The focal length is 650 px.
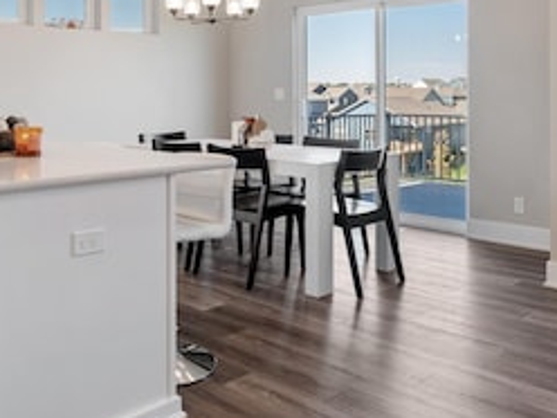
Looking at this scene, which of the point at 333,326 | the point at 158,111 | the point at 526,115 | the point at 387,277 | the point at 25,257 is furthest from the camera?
the point at 158,111

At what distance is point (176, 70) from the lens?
6.57m

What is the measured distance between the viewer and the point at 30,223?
1894mm

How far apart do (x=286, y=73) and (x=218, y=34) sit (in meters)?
0.93

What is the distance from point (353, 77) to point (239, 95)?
1390 mm

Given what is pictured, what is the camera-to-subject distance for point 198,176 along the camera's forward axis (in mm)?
2982

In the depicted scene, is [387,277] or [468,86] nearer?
[387,277]

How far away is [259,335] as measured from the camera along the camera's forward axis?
3273mm

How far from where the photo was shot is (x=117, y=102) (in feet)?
19.9

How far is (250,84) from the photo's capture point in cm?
700

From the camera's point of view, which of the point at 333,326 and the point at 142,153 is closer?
the point at 142,153

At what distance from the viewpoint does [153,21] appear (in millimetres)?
6362

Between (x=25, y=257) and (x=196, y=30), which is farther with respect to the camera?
(x=196, y=30)

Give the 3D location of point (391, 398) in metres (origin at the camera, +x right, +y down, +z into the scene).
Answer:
(0.42, 0.71, 2.68)

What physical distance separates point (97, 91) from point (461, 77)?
3.26 meters

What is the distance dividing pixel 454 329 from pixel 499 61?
279 centimetres

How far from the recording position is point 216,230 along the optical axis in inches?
111

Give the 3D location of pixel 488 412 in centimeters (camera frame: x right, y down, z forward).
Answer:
(75, 73, 260)

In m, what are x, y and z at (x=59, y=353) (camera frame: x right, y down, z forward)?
(-0.69, 0.44, 2.03)

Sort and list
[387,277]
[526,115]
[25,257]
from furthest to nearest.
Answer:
[526,115]
[387,277]
[25,257]

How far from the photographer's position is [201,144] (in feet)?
14.0

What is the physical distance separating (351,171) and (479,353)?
4.28 ft

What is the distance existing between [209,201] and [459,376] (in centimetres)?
128
